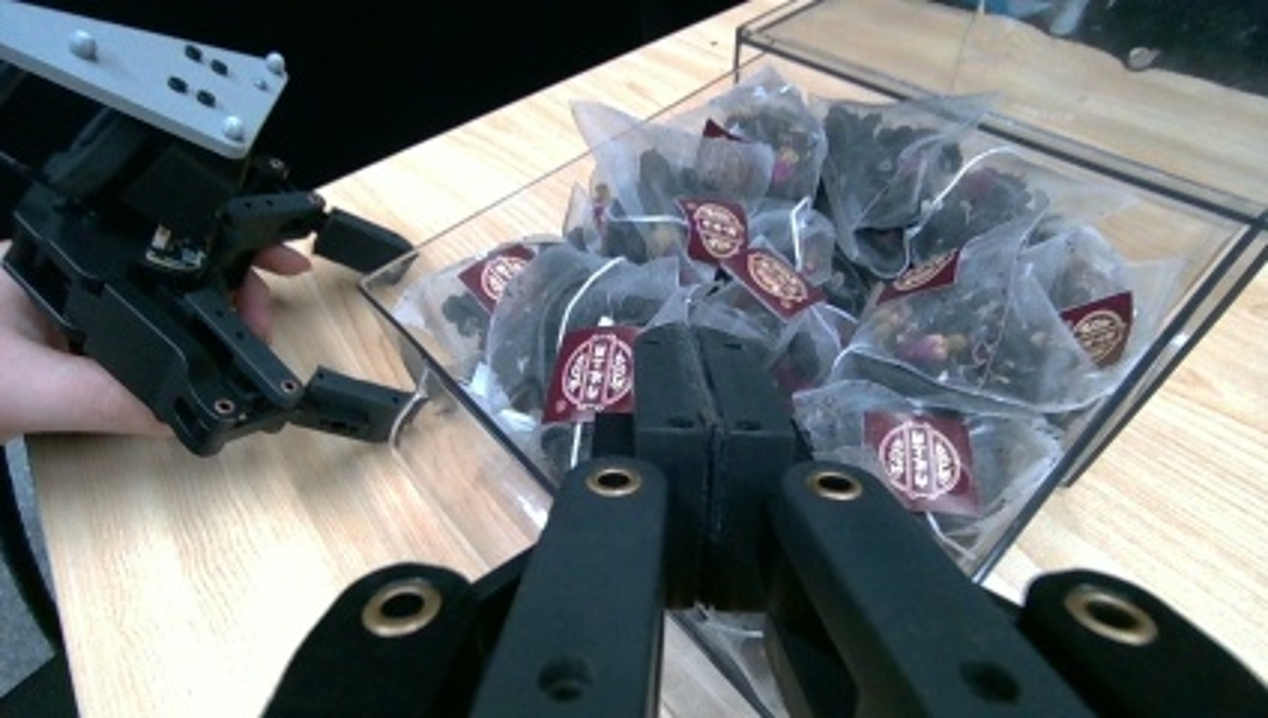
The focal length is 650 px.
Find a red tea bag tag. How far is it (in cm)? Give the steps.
Position in the image: (922, 447)
Edge pixels: (880, 465), (970, 465)
Span in pixels = 970 − 880 = 90 px
Physical span ≈ 1.7 cm
Depth = focal length × physical span / span in pixels = 650 × 1.7 / 90 = 12.3 cm
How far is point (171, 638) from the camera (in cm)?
20.4
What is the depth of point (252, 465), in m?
0.25
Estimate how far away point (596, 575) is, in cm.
6.0
